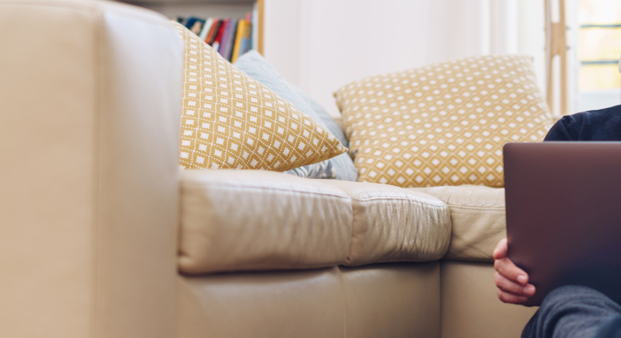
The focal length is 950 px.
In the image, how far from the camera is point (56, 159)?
0.96m

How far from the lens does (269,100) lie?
170 centimetres

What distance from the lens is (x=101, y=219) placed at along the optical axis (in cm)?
95

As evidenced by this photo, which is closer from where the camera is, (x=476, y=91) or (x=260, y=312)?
(x=260, y=312)

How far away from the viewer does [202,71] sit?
1675mm

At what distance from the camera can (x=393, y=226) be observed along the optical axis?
1.51m

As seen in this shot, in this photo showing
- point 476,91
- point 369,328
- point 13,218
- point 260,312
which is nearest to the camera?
point 13,218

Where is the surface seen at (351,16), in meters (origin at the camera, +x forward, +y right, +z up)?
(3.38, 0.15, 0.54)

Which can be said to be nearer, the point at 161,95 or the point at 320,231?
the point at 161,95

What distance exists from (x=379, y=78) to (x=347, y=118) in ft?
0.50

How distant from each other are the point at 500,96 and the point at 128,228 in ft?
4.85

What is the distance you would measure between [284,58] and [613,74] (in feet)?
3.87

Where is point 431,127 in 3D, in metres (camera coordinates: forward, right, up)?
(2.21, 0.28, 0.10)

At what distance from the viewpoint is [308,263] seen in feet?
4.19

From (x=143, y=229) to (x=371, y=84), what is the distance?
57.2 inches

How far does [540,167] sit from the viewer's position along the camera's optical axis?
1.10 metres

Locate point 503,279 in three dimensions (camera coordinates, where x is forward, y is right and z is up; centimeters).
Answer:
(119, 25, -14)

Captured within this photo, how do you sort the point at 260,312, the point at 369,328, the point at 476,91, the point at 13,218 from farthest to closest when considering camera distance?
1. the point at 476,91
2. the point at 369,328
3. the point at 260,312
4. the point at 13,218

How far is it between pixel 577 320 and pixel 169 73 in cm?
52

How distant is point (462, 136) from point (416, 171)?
0.46ft

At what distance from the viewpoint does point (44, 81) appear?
3.21 ft

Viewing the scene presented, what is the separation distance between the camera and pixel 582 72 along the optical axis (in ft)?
11.1
